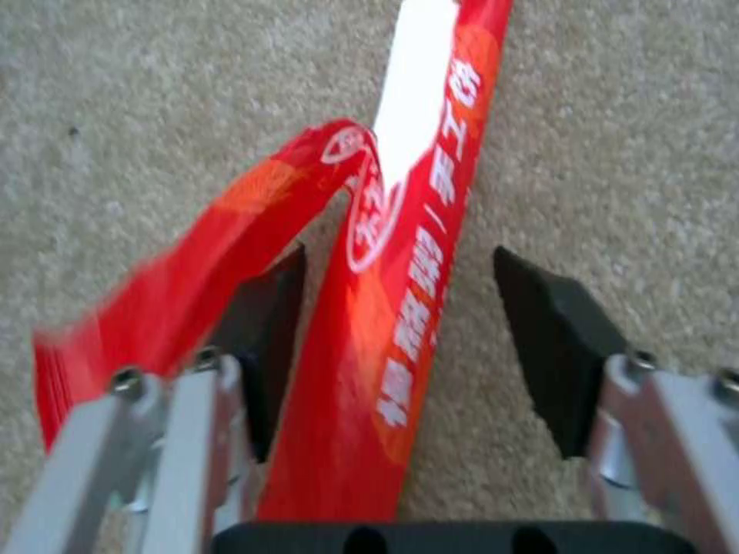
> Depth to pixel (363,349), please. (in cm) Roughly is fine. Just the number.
12
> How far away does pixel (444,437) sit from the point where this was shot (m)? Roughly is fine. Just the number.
0.13
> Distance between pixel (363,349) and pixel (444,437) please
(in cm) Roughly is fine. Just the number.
4
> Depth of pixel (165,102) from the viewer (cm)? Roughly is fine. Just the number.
20
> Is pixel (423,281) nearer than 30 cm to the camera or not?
Yes
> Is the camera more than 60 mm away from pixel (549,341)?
Yes
